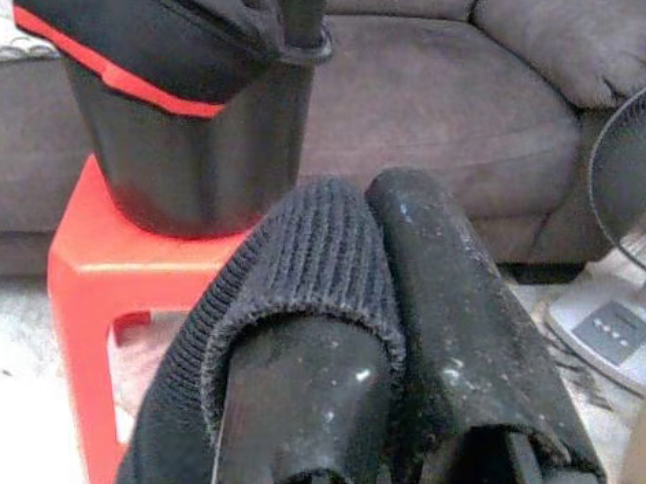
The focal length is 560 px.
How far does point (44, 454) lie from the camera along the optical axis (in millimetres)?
818

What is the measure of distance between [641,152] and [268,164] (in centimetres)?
63.4

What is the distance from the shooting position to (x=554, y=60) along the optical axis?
3.073 feet

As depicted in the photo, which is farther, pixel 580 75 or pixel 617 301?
pixel 617 301

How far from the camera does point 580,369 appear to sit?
1027 millimetres

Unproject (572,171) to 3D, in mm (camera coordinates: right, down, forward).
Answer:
(410, -117, 940)

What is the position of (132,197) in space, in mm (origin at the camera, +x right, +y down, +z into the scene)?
(-191, -45, 549)

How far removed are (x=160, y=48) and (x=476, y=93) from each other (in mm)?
635

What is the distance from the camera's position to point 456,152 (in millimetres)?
872

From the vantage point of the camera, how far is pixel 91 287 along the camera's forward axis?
0.553 meters

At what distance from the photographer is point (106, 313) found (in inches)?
22.62

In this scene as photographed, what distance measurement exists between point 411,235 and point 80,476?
88.0cm

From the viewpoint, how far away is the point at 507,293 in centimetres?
7.0

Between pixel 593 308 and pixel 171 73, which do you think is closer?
pixel 171 73

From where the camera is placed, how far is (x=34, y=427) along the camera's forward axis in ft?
2.786

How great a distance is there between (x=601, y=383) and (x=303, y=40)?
33.31 inches

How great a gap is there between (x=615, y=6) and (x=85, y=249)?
88.7cm

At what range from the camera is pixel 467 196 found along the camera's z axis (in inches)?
36.63

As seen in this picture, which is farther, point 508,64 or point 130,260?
point 508,64

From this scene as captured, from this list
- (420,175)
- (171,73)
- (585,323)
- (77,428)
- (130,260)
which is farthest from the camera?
(585,323)

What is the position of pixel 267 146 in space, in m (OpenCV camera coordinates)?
(-0.052, -0.090, 0.518)

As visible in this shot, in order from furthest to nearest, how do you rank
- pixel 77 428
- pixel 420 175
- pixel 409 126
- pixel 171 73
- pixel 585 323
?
pixel 585 323, pixel 409 126, pixel 77 428, pixel 171 73, pixel 420 175

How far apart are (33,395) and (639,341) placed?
103.9cm
